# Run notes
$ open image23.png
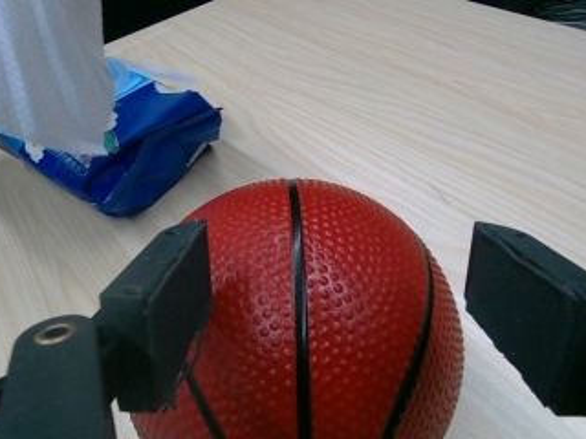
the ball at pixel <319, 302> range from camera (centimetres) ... 8.8
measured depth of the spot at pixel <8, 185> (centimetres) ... 34.1
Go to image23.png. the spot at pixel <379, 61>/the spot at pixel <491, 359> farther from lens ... spot at pixel <379, 61>
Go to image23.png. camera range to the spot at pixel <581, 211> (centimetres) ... 25.9
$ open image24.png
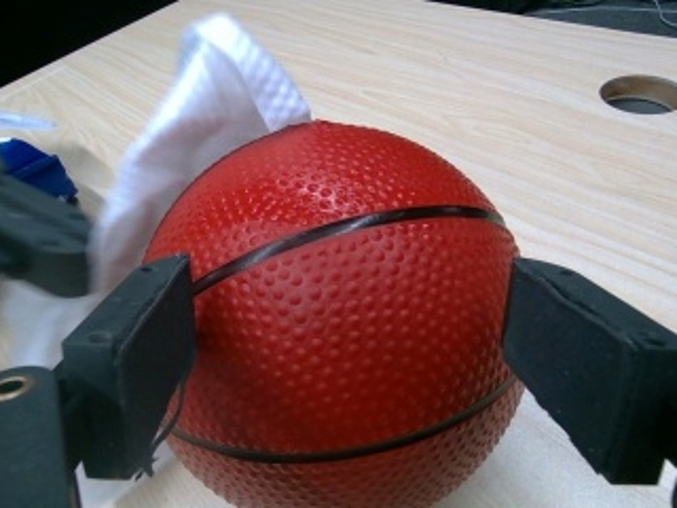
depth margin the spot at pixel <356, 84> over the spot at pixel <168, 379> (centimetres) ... 31.0
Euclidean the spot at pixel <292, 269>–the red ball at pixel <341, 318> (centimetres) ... 1.3
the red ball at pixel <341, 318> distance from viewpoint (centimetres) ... 8.8
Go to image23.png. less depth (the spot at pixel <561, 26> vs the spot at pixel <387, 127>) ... spot at pixel <387, 127>
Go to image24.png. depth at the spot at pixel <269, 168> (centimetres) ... 10.1
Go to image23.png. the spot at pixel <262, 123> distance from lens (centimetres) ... 36.1
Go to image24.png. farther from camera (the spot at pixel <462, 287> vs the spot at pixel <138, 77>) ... spot at pixel <138, 77>
